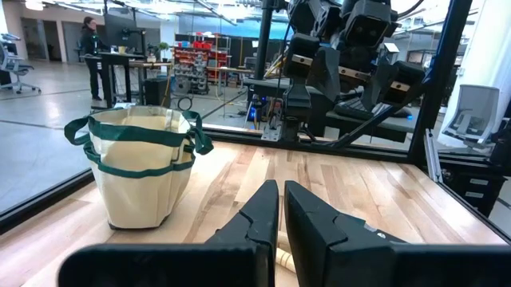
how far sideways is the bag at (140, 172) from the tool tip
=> Approximately 0.16 m to the left.
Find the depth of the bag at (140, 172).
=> 0.33 m or so.
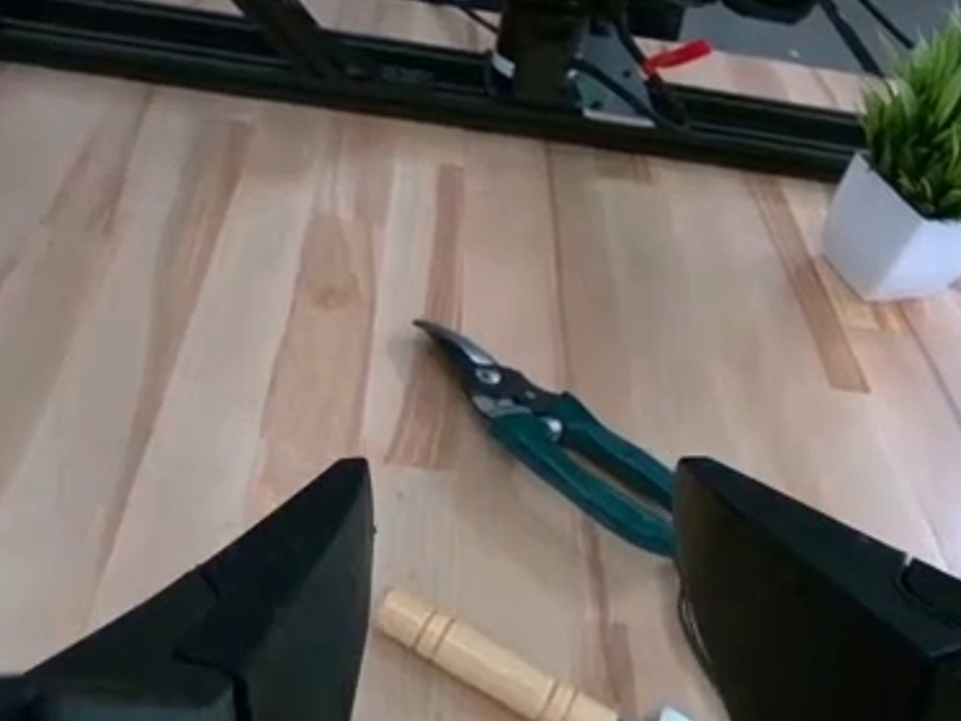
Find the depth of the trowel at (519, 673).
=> 0.29 m or so.
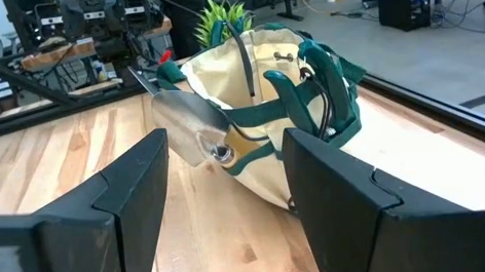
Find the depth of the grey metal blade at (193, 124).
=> 0.23 m or so.
